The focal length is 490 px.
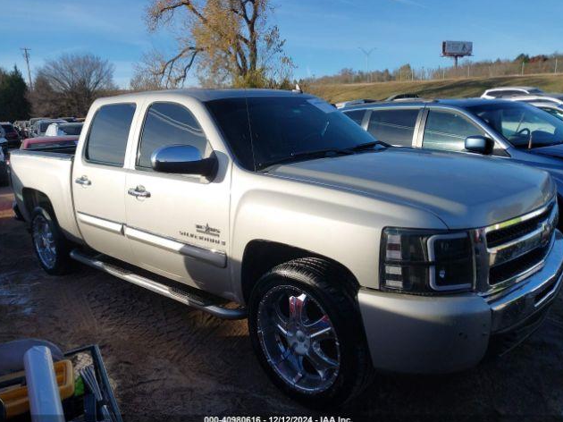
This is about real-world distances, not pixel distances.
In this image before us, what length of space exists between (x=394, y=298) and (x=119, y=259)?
9.41 ft

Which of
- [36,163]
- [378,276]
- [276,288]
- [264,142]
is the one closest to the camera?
[378,276]

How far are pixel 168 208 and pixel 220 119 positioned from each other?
0.74 meters

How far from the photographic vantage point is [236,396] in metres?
3.06

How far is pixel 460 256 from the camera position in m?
2.36

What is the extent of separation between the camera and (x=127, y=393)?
3.14 meters

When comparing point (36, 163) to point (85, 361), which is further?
point (36, 163)

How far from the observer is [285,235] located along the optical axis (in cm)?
278

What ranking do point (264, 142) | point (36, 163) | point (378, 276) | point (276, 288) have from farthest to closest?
point (36, 163) > point (264, 142) > point (276, 288) > point (378, 276)

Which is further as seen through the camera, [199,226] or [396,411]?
[199,226]

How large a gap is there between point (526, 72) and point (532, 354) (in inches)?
2627

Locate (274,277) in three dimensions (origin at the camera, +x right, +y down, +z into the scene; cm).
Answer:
(-4, 39, 286)

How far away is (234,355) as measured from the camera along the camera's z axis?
357 centimetres

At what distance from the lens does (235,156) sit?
10.7 ft

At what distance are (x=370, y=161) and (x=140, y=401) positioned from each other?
2128mm

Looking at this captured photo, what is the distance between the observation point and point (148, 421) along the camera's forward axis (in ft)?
9.41

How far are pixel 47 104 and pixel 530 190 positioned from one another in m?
62.0

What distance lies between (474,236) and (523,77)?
54791 millimetres

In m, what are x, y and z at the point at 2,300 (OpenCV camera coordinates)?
(-2.73, 0.88, 4.80)

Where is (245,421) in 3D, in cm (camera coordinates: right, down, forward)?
(-21, 120, 281)

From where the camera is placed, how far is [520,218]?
8.75ft

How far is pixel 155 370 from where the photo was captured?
11.2 feet

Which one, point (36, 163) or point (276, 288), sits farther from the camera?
point (36, 163)
